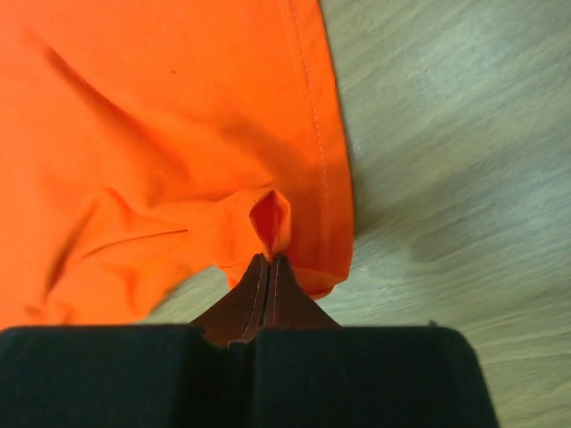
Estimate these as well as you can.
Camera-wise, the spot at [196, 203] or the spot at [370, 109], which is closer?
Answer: spot at [370, 109]
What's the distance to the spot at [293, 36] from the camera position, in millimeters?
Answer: 177
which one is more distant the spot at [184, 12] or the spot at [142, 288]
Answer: spot at [142, 288]
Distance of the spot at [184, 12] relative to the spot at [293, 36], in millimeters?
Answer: 65
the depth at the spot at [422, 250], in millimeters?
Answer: 177
